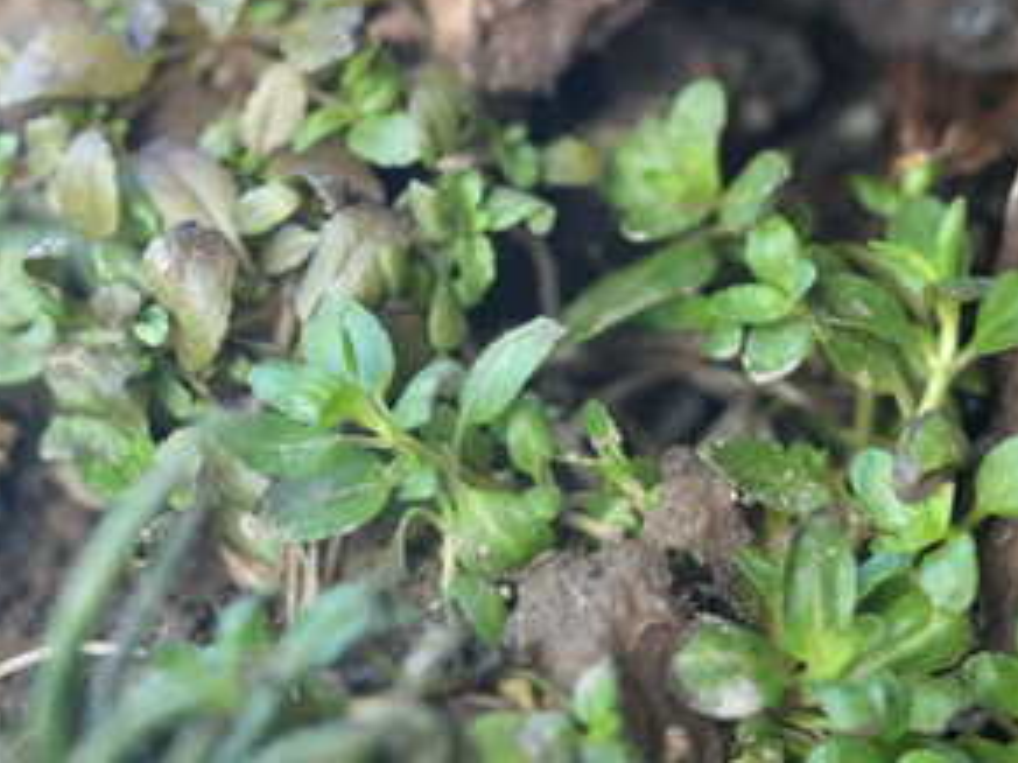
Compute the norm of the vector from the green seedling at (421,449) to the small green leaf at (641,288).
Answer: 3.9 centimetres
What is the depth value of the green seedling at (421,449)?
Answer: 29.1 centimetres
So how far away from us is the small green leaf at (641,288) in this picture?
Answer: 31.7 centimetres
